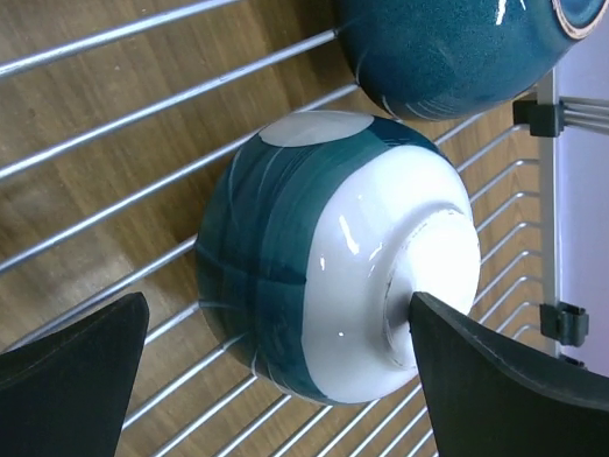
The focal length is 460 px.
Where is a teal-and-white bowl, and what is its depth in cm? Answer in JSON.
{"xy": [314, 240], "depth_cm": 13.2}
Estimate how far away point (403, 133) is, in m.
0.15
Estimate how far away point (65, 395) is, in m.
0.10
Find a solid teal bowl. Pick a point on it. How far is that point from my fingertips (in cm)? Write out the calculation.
Where the fingertips would meet: pixel (275, 303), depth ≈ 14.9 cm
Solid teal bowl: pixel (443, 30), depth ≈ 15.9 cm
Forward = object depth - fingertip depth = 15.9 - 14.9 = 1.0 cm
Right of the fingertips ≈ 5.8 cm
Down from the fingertips ≈ -9.4 cm
Distance = sqrt(forward^2 + right^2 + down^2) = sqrt(1.0^2 + 5.8^2 + (-9.4)^2) = 11.1 cm
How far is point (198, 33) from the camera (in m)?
0.19
